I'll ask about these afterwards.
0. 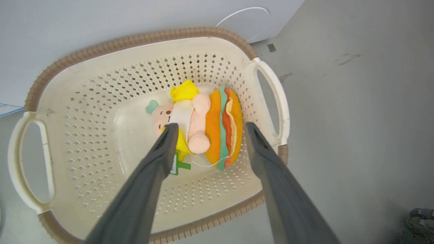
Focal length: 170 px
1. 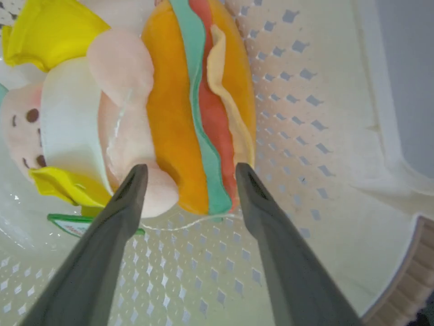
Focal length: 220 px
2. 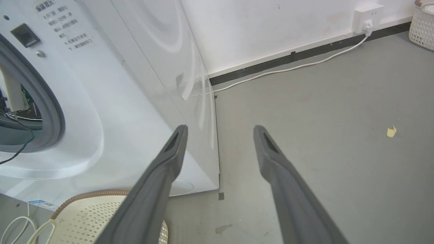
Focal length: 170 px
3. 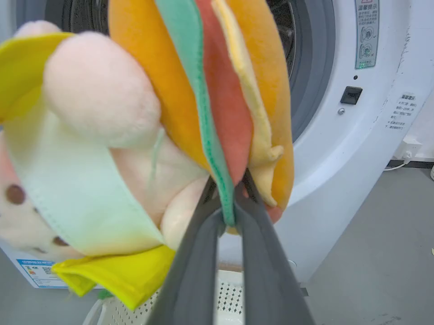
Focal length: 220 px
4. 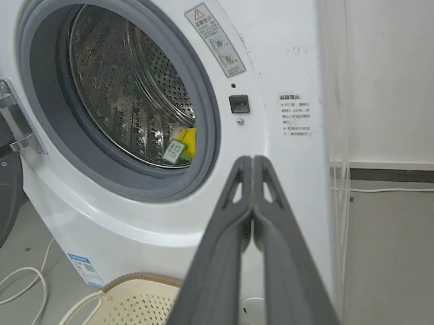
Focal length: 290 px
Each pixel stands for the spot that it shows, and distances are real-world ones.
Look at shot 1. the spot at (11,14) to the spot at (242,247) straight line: 9 in.
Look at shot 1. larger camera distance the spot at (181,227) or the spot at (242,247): The spot at (181,227).
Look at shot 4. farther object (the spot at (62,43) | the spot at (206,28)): The spot at (62,43).
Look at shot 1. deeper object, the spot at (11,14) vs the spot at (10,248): The spot at (10,248).
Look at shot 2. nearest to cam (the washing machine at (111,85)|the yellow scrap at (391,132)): The washing machine.
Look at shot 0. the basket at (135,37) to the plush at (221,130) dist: 7 in.
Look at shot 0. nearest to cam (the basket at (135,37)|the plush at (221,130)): The basket.
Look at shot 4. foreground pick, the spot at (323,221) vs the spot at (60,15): The spot at (323,221).
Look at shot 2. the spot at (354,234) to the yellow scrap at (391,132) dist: 12 in.
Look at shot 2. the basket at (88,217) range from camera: 19 in.
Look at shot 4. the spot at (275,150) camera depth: 13 in.
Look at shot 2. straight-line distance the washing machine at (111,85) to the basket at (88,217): 19 in.
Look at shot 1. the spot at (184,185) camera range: 5 in.
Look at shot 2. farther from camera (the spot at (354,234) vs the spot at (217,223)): The spot at (217,223).
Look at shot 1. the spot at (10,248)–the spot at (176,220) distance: 7 in.
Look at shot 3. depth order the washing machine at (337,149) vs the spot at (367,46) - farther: The washing machine at (337,149).
